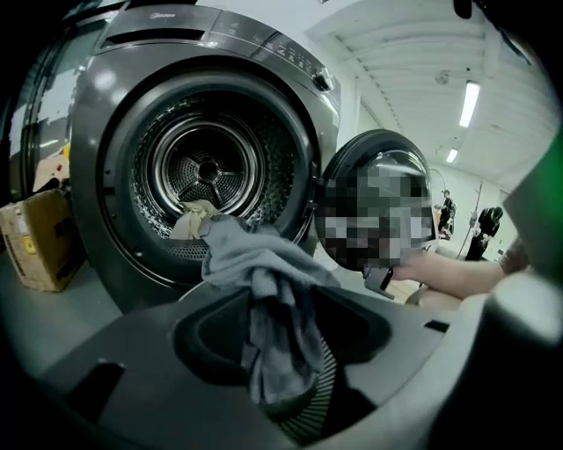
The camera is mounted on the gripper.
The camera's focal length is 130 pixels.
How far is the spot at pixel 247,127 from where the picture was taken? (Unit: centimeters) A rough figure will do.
55 centimeters.
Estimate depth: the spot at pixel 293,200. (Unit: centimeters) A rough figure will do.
37 centimeters.
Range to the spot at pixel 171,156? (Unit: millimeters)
453 millimeters.
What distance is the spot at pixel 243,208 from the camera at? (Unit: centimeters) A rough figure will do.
72 centimeters.
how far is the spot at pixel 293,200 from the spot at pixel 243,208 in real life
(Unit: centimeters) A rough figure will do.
43 centimeters.
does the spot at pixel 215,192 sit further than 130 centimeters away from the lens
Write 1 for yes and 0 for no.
0
